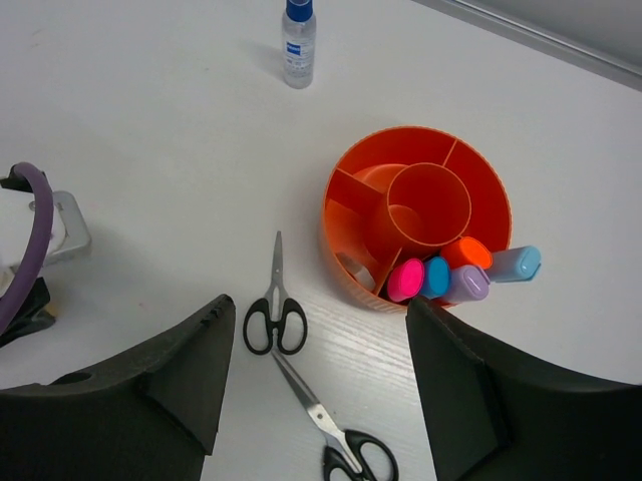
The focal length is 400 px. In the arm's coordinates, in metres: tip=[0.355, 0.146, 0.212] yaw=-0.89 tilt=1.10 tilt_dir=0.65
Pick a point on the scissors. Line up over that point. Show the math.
Scissors: pixel (344, 445)
Going straight down, the gripper lands at: (306, 329)
Gap right in the image ≈ 0.033 m
Gap up in the image ≈ -0.100 m
Image right, in the arm's axes = (cos(yaw), sin(yaw)) = (cos(-0.89), sin(-0.89)) = (0.629, -0.777)
Image up, in the arm's axes = (-sin(yaw), cos(yaw)) = (0.777, 0.629)
Move = gap right · image right + gap up · image up = 0.033 · (0.629, -0.777) + (-0.100) · (0.777, 0.629) = (-0.057, -0.089) m
Goal = tip + move = (0.355, 0.146) + (-0.057, -0.089) = (0.298, 0.057) m
Length of the move = √((-0.057)² + (-0.089)²) = 0.106 m
Already lined up (within 0.02 m)? 0.106 ≥ 0.02, so no
